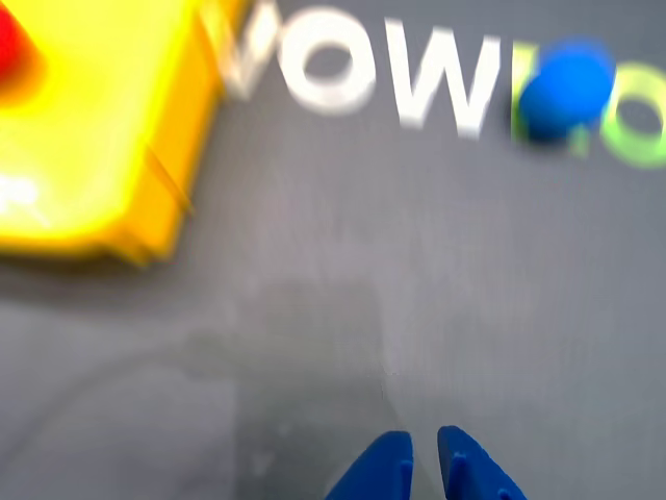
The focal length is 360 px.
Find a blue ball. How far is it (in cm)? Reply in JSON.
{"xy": [567, 96], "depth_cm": 14.2}
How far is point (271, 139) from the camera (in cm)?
15.7
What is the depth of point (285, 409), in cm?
13.6
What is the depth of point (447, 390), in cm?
14.2
